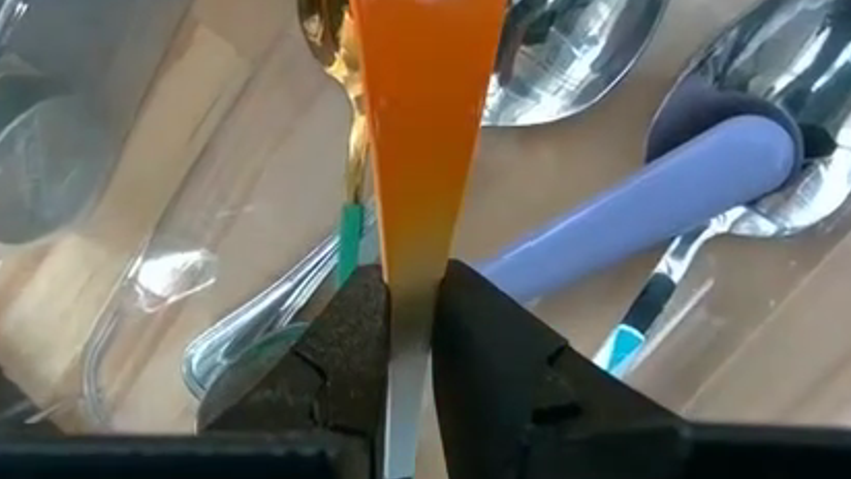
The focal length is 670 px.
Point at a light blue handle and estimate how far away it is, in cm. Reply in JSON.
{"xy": [734, 164], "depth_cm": 14.4}
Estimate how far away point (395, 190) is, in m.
0.078
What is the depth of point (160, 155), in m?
0.211
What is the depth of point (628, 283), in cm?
16.5
